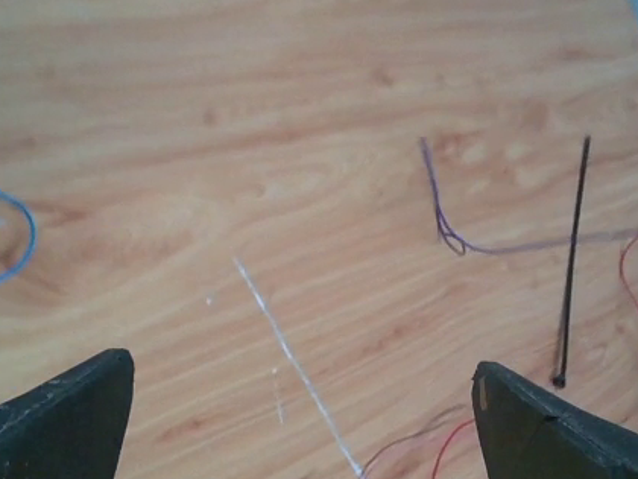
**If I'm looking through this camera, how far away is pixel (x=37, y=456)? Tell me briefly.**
Approximately 3.7 inches.

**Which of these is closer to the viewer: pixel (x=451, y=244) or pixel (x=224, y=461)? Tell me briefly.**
Pixel (x=224, y=461), it seems.

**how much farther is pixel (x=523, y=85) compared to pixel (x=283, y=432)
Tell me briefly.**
That's about 8.5 inches.

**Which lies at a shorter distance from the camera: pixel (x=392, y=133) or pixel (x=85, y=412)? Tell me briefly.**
Pixel (x=85, y=412) is closer.

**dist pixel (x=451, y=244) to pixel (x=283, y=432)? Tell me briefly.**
7.4 inches

